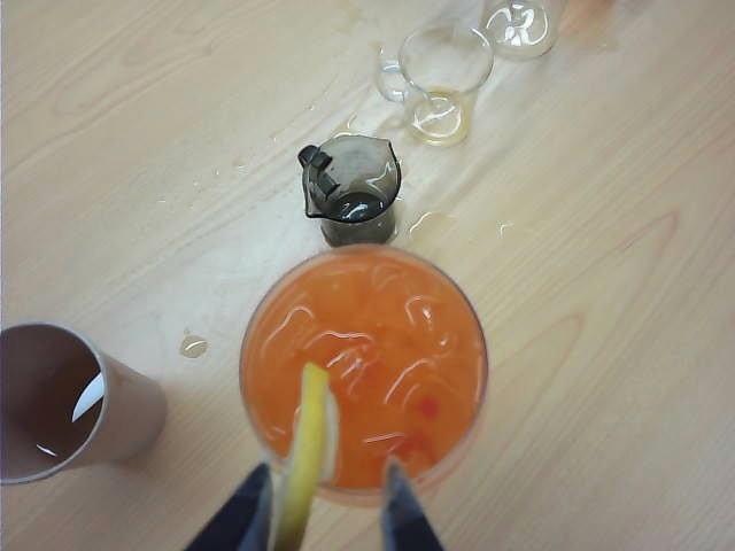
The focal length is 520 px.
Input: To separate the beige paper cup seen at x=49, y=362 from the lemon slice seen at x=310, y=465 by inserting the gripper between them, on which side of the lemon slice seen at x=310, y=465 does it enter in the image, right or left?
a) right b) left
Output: b) left
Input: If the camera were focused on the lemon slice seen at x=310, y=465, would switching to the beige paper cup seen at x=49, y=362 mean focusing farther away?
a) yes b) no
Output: a) yes
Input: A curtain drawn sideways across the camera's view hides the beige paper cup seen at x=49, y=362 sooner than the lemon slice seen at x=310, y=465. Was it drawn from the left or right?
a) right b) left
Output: b) left
